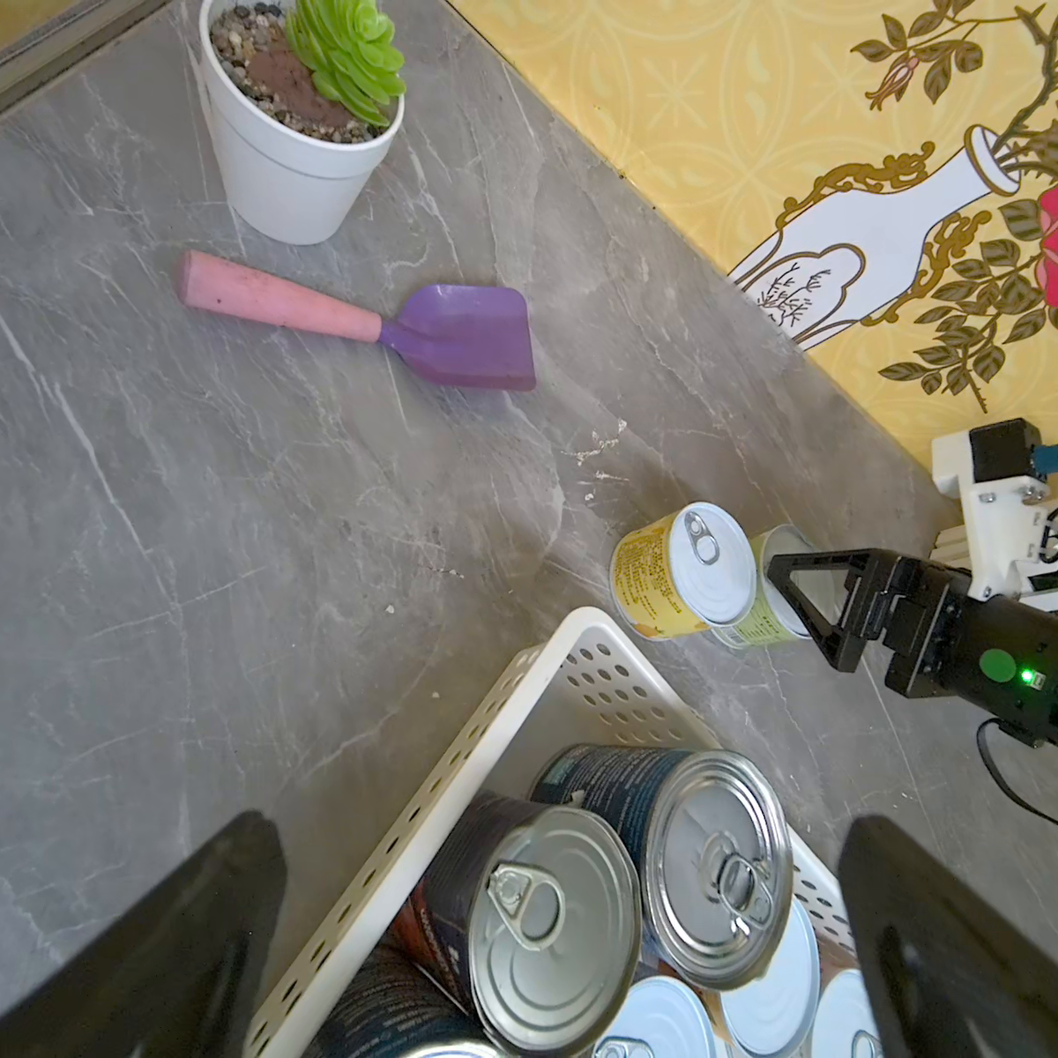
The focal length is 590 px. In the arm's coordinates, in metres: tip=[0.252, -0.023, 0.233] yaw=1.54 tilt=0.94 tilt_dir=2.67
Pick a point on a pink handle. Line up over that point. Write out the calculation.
Pink handle: pixel (221, 284)
Where the gripper would land: (305, 779)
Gap right in the picture ≈ -0.074 m
Gap up in the picture ≈ 0.215 m
Picture right, in the arm's axes = (cos(yaw), sin(yaw)) = (cos(1.54), sin(1.54)) = (0.031, 1.000)
Picture up, in the arm's axes = (-sin(yaw), cos(yaw)) = (-1.000, 0.031)
Move = gap right × picture right + gap up × picture up = -0.074 × (0.031, 1.000) + 0.215 × (-1.000, 0.031) = (-0.217, -0.067) m
New position = tip + move = (0.252, -0.023) + (-0.217, -0.067) = (0.035, -0.090) m
Length of the move = √((-0.217)² + (-0.067)²) = 0.227 m
Lined up already (within 0.02 m)? 0.227 ≥ 0.02, so no
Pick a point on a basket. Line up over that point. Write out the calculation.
Basket: pixel (579, 689)
Where the gripper would land: (305, 779)
Gap right in the picture ≈ 0.142 m
Gap up in the picture ≈ 0.042 m
Picture right, in the arm's axes = (cos(yaw), sin(yaw)) = (cos(1.54), sin(1.54)) = (0.031, 1.000)
Picture up, in the arm's axes = (-sin(yaw), cos(yaw)) = (-1.000, 0.031)
Move = gap right × picture right + gap up × picture up = 0.142 × (0.031, 1.000) + 0.042 × (-1.000, 0.031) = (-0.038, 0.143) m
New position = tip + move = (0.252, -0.023) + (-0.038, 0.143) = (0.214, 0.120) m
Length of the move = √((-0.038)² + 0.143²) = 0.148 m
Lined up already (within 0.02 m)? 0.148 ≥ 0.02, so no
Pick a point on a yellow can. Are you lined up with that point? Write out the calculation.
Yellow can: pixel (685, 570)
Where the gripper would land: (305, 779)
Gap right in the picture ≈ 0.195 m
Gap up in the picture ≈ 0.107 m
Picture right, in the arm's axes = (cos(yaw), sin(yaw)) = (cos(1.54), sin(1.54)) = (0.031, 1.000)
Picture up, in the arm's axes = (-sin(yaw), cos(yaw)) = (-1.000, 0.031)
Move = gap right × picture right + gap up × picture up = 0.195 × (0.031, 1.000) + 0.107 × (-1.000, 0.031) = (-0.101, 0.198) m
New position = tip + move = (0.252, -0.023) + (-0.101, 0.198) = (0.151, 0.175) m
Length of the move = √((-0.101)² + 0.198²) = 0.222 m
Lined up (within 0.02 m)? 0.222 ≥ 0.02, so no
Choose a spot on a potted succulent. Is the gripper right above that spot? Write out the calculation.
Potted succulent: pixel (303, 93)
Where the gripper would land: (305, 779)
Gap right in the picture ≈ -0.054 m
Gap up in the picture ≈ 0.290 m
Picture right, in the arm's axes = (cos(yaw), sin(yaw)) = (cos(1.54), sin(1.54)) = (0.031, 1.000)
Picture up, in the arm's axes = (-sin(yaw), cos(yaw)) = (-1.000, 0.031)
Move = gap right × picture right + gap up × picture up = -0.054 × (0.031, 1.000) + 0.290 × (-1.000, 0.031) = (-0.292, -0.045) m
New position = tip + move = (0.252, -0.023) + (-0.292, -0.045) = (-0.040, -0.068) m
Length of the move = √((-0.292)² + (-0.045)²) = 0.295 m
Lined up (within 0.02 m)? 0.295 ≥ 0.02, so no
